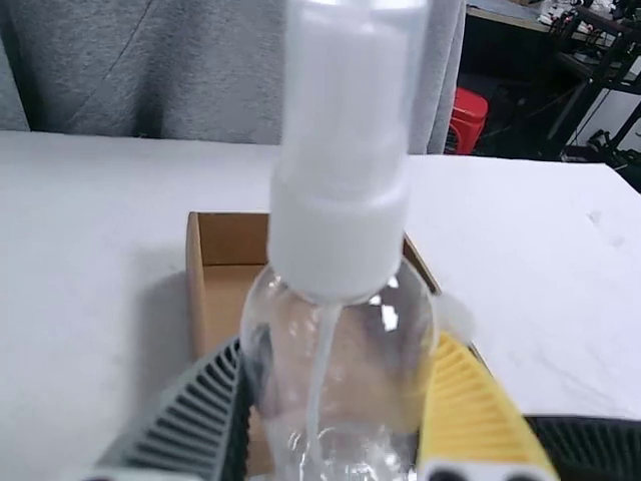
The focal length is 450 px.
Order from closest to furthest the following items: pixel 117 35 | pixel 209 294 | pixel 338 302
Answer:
pixel 338 302, pixel 209 294, pixel 117 35

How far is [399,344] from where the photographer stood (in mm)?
124

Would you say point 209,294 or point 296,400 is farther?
point 209,294

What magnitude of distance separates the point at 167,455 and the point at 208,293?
8.00 inches

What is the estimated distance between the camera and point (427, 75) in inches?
19.31

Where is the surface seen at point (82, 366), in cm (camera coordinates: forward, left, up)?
(24.8, 13.1, -6.8)

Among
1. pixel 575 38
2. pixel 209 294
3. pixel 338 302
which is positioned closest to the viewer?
pixel 338 302

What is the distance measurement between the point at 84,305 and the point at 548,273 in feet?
1.250

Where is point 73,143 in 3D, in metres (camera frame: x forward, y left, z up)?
(0.386, 0.211, 0.083)

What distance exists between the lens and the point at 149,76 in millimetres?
398

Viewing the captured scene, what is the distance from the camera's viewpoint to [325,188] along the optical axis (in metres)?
0.110

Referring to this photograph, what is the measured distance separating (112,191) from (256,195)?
11.4 cm

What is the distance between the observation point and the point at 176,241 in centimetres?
33.4

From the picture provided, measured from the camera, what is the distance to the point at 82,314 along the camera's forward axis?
10.70 inches

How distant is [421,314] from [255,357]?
0.163 ft

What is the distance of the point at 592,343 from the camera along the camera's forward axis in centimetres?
36.3

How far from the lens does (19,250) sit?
294 millimetres

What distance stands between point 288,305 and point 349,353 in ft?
0.068

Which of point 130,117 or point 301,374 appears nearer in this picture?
point 301,374

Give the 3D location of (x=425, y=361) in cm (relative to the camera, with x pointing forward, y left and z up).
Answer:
(12.9, -2.9, -3.4)

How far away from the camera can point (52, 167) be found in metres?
0.359

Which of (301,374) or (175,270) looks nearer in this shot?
(301,374)

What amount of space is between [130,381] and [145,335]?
3.0 cm
